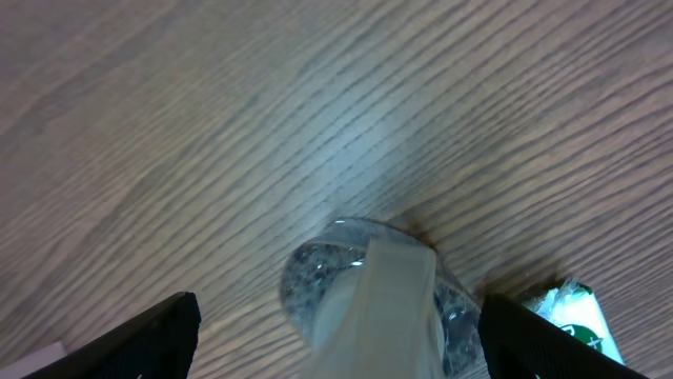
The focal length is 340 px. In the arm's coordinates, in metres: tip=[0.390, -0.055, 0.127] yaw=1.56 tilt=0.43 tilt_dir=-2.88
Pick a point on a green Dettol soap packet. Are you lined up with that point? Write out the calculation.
Green Dettol soap packet: pixel (566, 305)
Where the gripper would land: (359, 237)
Error right in the image ≈ 0.116 m
Error up in the image ≈ -0.031 m
Image right, in the arm's axes = (cos(yaw), sin(yaw)) = (cos(1.56), sin(1.56)) = (0.011, 1.000)
Image up, in the arm's axes = (-sin(yaw), cos(yaw)) = (-1.000, 0.011)
Move = error right · image right + error up · image up = 0.116 · (0.011, 1.000) + (-0.031) · (-1.000, 0.011) = (0.032, 0.116) m
Target = tip + move = (0.390, -0.055) + (0.032, 0.116) = (0.422, 0.061) m
Distance to move = √(0.032² + 0.116²) = 0.120 m
Lined up (within 0.02 m)? 0.120 ≥ 0.02, so no
